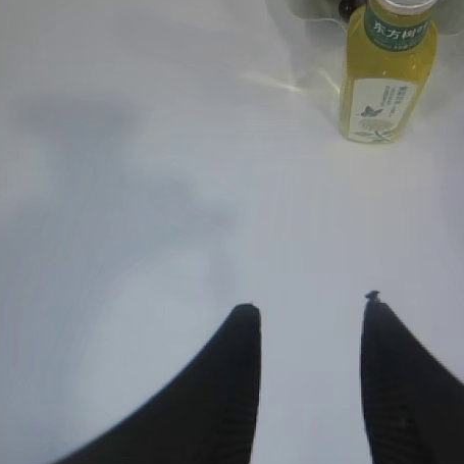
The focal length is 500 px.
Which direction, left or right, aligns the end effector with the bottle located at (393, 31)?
Right
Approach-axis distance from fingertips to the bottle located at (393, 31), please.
8.7in
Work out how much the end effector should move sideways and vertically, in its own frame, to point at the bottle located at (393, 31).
Right by 2.0in / up by 2.5in
